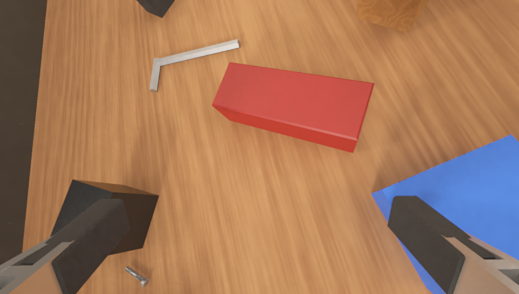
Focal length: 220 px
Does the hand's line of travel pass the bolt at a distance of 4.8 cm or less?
no
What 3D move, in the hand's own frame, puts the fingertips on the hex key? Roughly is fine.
The fingertips need to go 6 cm to the left, 7 cm up and 13 cm forward.
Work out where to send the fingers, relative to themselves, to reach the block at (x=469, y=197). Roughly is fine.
Move the gripper 8 cm to the right, 1 cm up and 0 cm forward.
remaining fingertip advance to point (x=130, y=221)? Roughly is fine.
5 cm or so.
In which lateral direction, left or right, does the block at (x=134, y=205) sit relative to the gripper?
Going by the photo, left.
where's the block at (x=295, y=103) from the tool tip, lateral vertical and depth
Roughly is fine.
2 cm to the right, 4 cm up and 5 cm forward, gripper frame.
